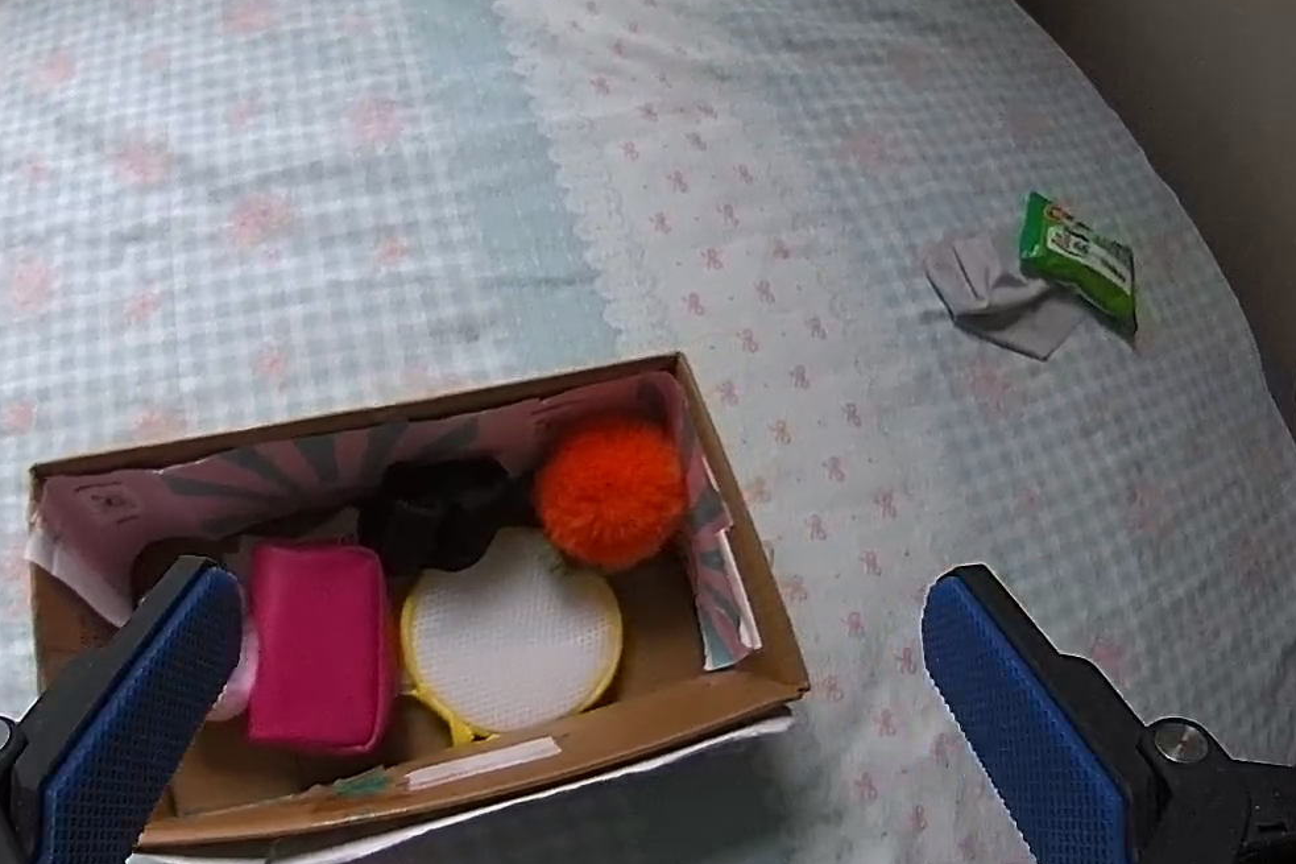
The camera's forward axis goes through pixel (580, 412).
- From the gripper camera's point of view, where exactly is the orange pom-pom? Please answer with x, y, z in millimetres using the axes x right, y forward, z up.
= (11, 363, -69)
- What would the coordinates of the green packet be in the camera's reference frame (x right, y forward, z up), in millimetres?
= (342, 518, 66)
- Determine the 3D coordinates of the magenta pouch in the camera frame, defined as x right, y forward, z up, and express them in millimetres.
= (-124, 347, -123)
